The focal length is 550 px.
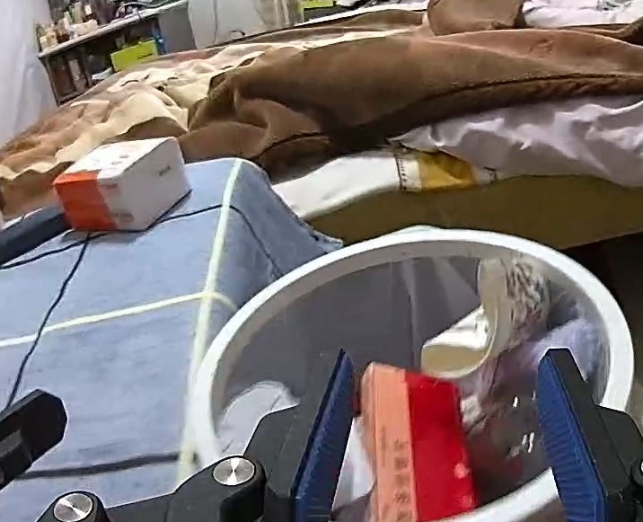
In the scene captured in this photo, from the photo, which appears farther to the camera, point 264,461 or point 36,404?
point 36,404

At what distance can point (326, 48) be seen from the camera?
2.814 ft

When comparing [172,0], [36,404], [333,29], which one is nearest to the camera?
[36,404]

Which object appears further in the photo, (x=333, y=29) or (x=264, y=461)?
(x=333, y=29)

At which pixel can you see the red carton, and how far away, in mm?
[421, 443], 295 mm

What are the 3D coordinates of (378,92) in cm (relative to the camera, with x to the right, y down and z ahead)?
(8.0, -25.0, 79.8)

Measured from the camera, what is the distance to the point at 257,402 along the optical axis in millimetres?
259

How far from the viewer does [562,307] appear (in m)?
0.32

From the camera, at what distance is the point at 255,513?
82mm

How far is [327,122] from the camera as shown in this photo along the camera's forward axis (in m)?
0.86

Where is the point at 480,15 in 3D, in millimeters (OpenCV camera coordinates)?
(303, -494, 1003)

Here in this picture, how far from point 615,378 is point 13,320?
48.1 cm

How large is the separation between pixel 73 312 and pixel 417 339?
11.15 inches

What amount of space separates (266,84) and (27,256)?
49.9cm

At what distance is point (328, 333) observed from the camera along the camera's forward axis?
38.9 centimetres

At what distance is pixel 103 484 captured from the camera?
0.890 feet

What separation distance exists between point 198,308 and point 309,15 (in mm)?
2406

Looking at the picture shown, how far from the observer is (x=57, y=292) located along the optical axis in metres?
0.48
